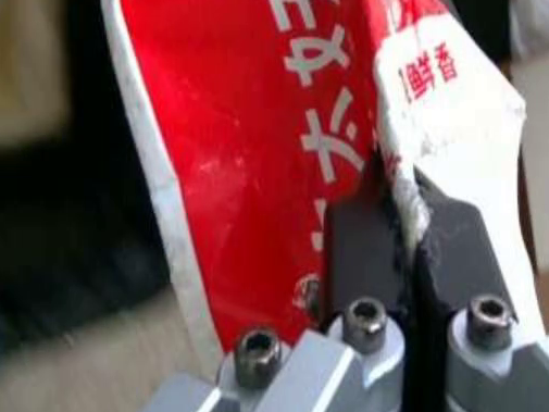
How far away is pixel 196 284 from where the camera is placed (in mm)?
148

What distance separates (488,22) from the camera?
110.9 cm

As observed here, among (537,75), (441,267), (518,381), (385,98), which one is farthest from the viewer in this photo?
(537,75)

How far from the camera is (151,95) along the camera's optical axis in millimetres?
148

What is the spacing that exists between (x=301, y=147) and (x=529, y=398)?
0.084 meters

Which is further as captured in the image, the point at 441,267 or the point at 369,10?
the point at 369,10

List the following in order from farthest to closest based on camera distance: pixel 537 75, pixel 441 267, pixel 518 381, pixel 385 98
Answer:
pixel 537 75 > pixel 385 98 > pixel 441 267 > pixel 518 381

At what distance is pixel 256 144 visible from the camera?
0.490 ft

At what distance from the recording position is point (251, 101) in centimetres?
14.9

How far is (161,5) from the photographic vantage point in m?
0.148

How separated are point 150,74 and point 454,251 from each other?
0.089 m

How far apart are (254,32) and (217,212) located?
3.9 cm

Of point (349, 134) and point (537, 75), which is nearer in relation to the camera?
point (349, 134)

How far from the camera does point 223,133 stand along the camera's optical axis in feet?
0.491

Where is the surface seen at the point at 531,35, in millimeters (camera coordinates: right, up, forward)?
(555, 277, 1074)

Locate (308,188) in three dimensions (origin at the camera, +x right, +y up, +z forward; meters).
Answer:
(0.010, 0.004, 0.148)

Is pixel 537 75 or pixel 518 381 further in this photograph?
pixel 537 75

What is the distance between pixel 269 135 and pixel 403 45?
0.137ft

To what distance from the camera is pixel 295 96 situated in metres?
0.146

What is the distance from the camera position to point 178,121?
14.9 centimetres

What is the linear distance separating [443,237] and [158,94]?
8.3cm

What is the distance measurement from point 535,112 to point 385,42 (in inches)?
44.42

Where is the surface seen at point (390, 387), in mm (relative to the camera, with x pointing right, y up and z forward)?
(20, -23, 89)
